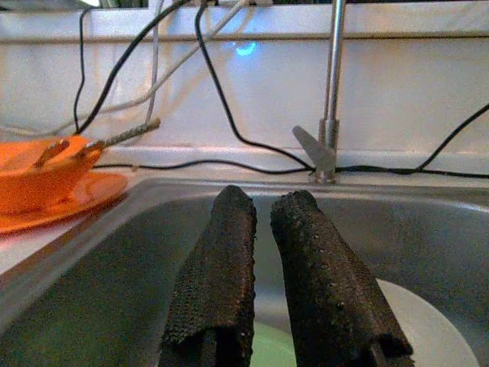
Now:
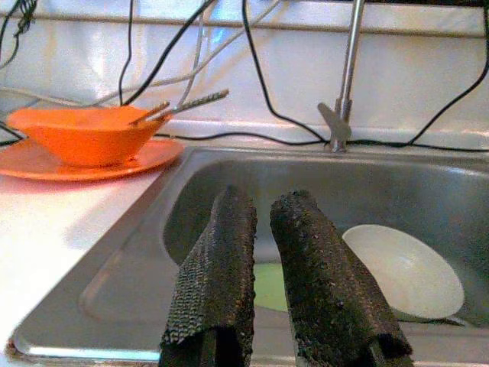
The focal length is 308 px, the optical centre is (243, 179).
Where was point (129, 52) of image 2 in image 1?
[82, 74]
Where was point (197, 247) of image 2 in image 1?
on the gripper
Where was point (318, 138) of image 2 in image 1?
[302, 165]
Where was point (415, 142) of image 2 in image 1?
[426, 168]
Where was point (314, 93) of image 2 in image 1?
[293, 113]
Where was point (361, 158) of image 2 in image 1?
[351, 191]
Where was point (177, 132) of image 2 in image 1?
[141, 161]
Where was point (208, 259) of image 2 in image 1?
on the gripper
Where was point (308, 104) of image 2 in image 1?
[287, 125]
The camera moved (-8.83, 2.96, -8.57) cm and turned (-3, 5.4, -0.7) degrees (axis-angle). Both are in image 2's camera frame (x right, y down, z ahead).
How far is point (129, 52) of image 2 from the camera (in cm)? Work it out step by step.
In image 1: (82, 74)
Lens distortion: small
Corrected for the turn = (82, 74) rotated by (3, -5.4, 0.7) degrees = (41, 47)
Disparity in x = 41 - 129 = -88 px
Pixels from centre = 41 - 243 = -202 px
Depth = (focal length * move right - pixels from centre * move ahead) / disparity = (308 * (-8.83) - (-202) * (-8.57)) / (-88) = (-2719.64 - 1731.14) / (-88) = -4450.78 / (-88) = 50.6 cm
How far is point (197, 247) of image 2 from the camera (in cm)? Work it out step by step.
In image 1: it moves with the camera, so can't triangulate
Depth ≈ 7.3 cm
